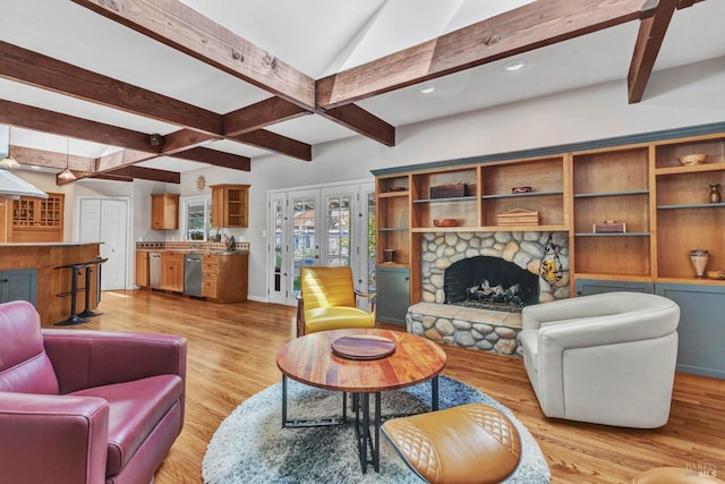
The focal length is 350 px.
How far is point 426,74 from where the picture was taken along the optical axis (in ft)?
8.87

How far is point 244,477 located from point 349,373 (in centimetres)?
69

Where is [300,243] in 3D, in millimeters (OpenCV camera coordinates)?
(-1048, 19, 5941)

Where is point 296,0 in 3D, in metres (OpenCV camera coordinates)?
(-0.45, -1.65, 2.40)

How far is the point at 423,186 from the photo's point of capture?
4555 mm

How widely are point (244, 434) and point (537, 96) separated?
4059mm

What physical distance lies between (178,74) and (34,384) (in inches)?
108

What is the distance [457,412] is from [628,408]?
1340 millimetres

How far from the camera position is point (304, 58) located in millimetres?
2992

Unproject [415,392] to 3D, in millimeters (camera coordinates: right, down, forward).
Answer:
(394, 1128, 2621)

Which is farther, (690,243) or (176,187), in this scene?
(176,187)

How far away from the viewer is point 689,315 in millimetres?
2920

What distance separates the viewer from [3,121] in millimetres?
3885

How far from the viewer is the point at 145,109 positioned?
354cm

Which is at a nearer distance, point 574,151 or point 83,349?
point 83,349

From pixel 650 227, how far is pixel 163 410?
12.7 ft

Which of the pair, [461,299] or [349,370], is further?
[461,299]

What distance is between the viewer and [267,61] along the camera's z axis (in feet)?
9.23

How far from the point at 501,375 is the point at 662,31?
2629 millimetres

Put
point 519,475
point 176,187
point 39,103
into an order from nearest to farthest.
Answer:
point 519,475
point 39,103
point 176,187

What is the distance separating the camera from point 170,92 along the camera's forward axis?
3.62 m

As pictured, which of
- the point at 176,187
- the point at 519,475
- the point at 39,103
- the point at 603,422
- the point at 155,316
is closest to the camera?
the point at 519,475

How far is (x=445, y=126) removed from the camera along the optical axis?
4.34 meters
